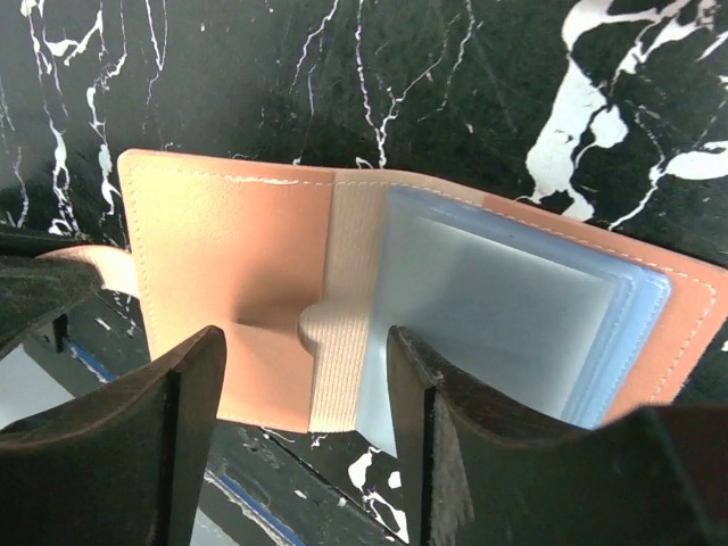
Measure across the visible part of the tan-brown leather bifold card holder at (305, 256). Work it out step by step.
Real size ≈ 15.6 cm
Edge pixels: (136, 289), (712, 336)
Size in the image = √((712 − 136)² + (336 − 289)²) = 578 px
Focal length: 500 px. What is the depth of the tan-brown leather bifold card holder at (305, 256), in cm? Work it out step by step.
Depth = focal length × real size / size in the image = 500 × 15.6 / 578 = 13.5 cm
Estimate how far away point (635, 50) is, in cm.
9.9
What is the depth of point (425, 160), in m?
0.13
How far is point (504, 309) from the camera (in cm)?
12.9
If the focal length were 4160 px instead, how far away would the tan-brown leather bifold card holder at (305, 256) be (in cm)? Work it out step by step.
Depth = focal length × real size / size in the image = 4160 × 15.6 / 578 = 112.3 cm
